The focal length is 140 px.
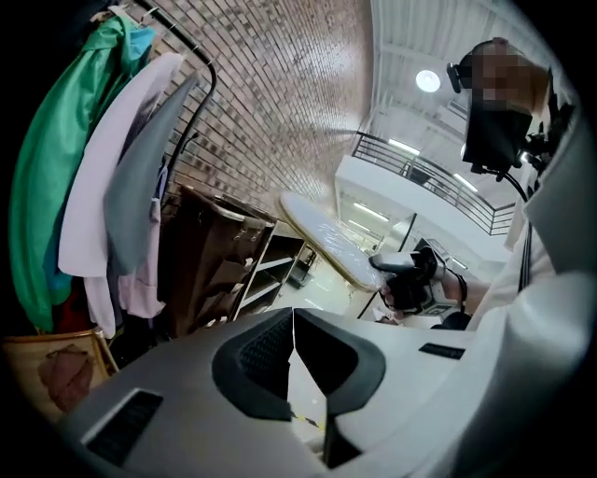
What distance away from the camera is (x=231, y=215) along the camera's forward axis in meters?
0.46

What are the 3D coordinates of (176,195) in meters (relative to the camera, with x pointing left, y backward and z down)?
(0.639, -0.605, -0.216)

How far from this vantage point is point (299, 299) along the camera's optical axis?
2485mm

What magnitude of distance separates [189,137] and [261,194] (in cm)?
79.3

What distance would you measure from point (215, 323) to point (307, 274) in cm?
219.5

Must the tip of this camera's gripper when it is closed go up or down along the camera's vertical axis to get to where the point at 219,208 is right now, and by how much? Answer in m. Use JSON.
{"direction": "up", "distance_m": 0.146}

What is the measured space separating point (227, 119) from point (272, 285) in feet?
4.48

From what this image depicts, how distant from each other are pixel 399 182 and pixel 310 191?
7.227ft

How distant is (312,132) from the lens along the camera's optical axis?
56.74 inches

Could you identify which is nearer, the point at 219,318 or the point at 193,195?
the point at 193,195

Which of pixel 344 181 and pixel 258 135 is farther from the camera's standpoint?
pixel 344 181

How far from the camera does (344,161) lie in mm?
3075

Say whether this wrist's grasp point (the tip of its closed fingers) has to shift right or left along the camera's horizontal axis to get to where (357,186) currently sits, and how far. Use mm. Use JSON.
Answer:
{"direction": "right", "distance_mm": 1462}

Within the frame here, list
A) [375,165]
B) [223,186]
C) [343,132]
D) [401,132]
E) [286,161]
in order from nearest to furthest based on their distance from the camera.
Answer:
[223,186], [286,161], [343,132], [375,165], [401,132]

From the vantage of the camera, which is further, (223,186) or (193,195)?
(223,186)

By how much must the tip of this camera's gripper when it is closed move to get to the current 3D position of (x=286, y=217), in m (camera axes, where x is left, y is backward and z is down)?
(0.024, -0.138, -0.085)

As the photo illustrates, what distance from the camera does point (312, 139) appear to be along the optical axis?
61.05 inches

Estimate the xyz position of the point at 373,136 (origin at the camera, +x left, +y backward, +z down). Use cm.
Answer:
(-200.4, -291.9, -256.3)

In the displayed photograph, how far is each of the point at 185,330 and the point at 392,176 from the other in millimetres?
3974

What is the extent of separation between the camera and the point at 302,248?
146.0 cm

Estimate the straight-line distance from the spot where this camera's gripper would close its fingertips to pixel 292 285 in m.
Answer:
2.77

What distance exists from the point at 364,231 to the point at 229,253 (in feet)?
18.70

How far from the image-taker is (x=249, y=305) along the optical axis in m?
1.28

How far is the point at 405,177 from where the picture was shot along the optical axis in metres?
2.63

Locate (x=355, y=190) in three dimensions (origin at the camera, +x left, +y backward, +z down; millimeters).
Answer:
(-1561, -3414, -1173)

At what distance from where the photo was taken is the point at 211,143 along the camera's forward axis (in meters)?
0.65

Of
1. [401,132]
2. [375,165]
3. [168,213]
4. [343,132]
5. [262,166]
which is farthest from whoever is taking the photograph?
[401,132]
